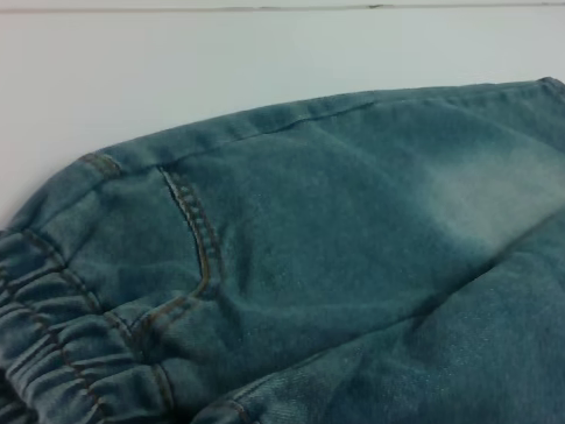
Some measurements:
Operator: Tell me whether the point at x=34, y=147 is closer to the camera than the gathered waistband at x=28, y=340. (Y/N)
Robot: N.
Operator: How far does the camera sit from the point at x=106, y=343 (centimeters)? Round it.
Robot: 23
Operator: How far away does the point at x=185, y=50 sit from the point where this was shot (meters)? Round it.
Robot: 0.41
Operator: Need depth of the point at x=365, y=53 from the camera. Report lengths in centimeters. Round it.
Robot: 50
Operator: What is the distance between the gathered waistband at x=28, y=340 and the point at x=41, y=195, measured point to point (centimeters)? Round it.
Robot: 7
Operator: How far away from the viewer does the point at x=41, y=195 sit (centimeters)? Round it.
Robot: 28
